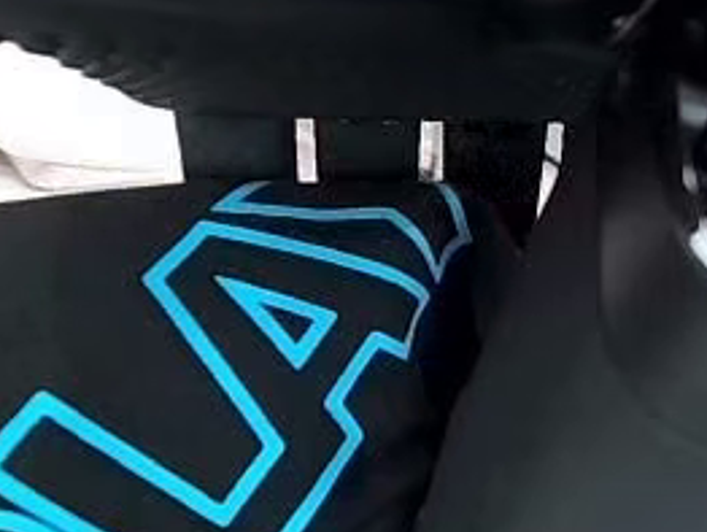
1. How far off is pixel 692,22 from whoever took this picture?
61 mm
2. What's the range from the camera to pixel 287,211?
103 mm
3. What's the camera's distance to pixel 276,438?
91 mm
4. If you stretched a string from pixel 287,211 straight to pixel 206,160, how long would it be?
12 mm
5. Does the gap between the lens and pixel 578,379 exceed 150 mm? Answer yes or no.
no
